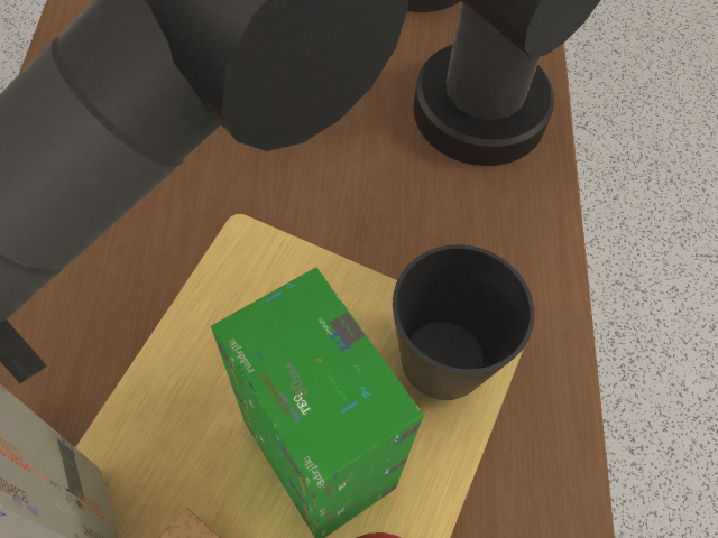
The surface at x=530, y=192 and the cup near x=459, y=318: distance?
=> Roughly 0.144 metres.
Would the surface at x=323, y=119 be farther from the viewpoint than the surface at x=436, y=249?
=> No
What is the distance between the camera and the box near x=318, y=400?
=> It's about 0.353 metres away.
